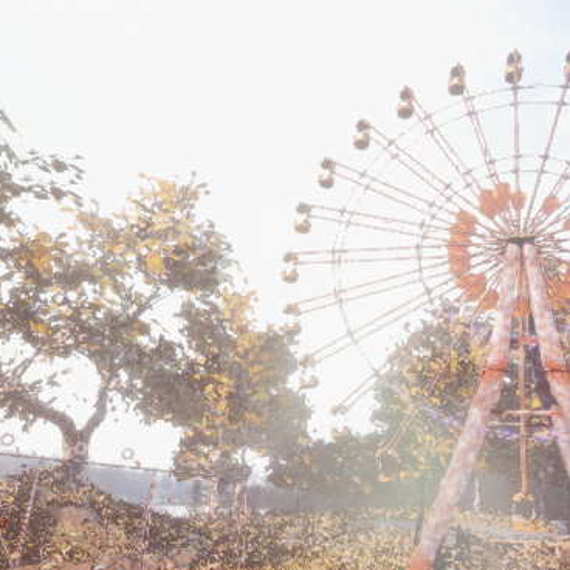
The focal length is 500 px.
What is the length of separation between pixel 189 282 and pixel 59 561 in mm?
29269

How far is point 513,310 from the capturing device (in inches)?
1600

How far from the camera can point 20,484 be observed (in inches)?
1396

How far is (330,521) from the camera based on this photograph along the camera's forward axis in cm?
5919

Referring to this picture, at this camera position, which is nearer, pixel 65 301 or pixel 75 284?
pixel 65 301

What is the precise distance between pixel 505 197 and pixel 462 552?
98.8ft

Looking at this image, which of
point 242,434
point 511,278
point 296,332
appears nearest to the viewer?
point 511,278

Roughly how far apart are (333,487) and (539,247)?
3333cm

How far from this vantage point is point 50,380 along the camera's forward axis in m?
44.3

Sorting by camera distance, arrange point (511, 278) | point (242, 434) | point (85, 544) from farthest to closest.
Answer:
point (242, 434)
point (511, 278)
point (85, 544)

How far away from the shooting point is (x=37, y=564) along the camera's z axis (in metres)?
29.5

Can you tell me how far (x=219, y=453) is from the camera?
6735 cm

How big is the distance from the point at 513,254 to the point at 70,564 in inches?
1524

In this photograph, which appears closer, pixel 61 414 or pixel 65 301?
pixel 65 301

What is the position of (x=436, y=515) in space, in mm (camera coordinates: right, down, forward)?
(10385, 15820, 31021)

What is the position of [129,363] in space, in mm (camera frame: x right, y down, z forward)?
(-13834, 7533, 46832)

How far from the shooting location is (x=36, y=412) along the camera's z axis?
38.0 m

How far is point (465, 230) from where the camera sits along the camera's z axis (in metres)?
43.6

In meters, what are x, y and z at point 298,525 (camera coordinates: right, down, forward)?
(1.80, 31.16, 60.18)

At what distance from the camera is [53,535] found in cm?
3204

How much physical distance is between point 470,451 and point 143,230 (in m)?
41.2

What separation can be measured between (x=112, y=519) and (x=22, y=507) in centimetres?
643

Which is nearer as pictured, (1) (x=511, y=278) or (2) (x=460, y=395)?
(1) (x=511, y=278)
